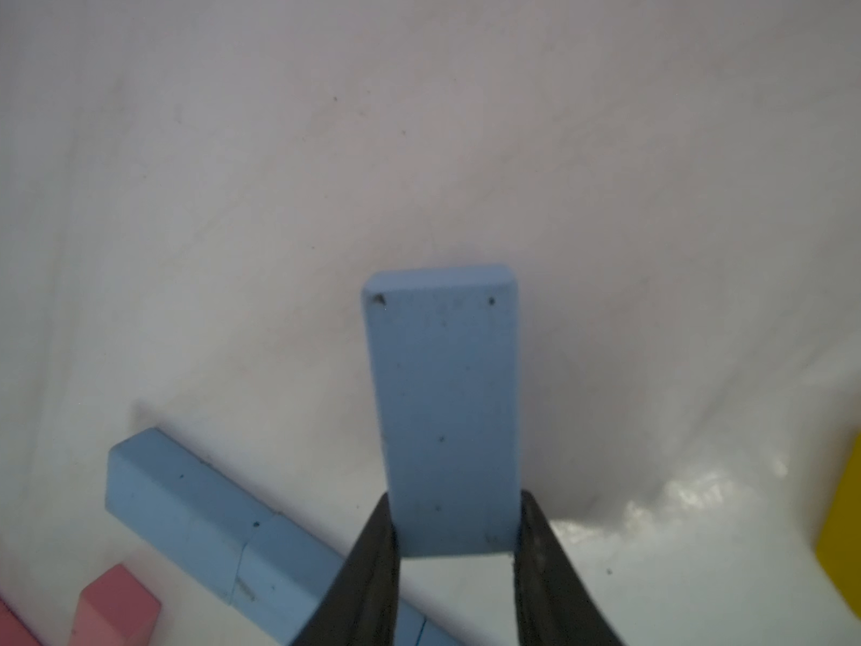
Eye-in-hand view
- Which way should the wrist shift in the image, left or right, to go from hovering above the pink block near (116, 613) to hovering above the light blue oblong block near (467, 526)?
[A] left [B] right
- [B] right
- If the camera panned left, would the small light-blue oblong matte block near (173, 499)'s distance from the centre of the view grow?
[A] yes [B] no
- [B] no
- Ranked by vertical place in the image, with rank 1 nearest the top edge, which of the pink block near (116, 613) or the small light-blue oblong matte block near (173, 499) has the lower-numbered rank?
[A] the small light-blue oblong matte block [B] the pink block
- [A] the small light-blue oblong matte block
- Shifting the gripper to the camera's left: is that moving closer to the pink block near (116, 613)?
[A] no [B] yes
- [B] yes
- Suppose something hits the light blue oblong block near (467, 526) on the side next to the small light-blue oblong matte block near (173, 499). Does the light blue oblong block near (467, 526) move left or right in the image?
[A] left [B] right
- [B] right
